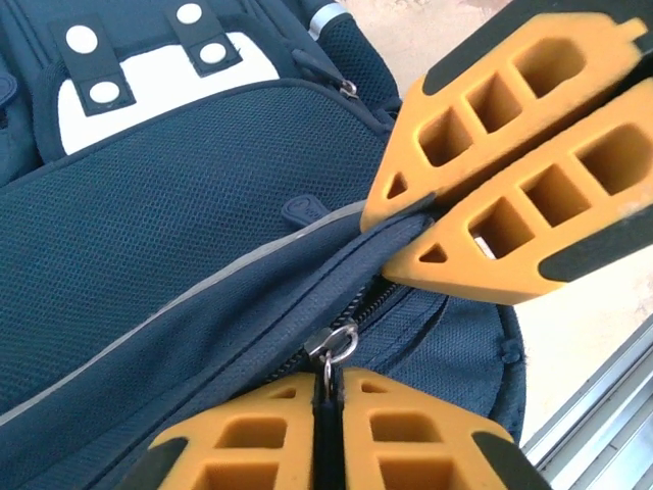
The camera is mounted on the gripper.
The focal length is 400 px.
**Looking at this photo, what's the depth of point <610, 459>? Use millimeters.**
I'd say 277 mm.

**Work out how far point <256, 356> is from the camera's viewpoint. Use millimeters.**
Estimated at 91 mm.

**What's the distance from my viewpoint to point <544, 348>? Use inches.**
Its depth is about 11.6 in.

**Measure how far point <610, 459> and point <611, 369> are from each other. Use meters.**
Best guess: 0.063 m.

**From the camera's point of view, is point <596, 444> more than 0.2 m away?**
yes

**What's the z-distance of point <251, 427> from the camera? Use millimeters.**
72 mm from the camera.

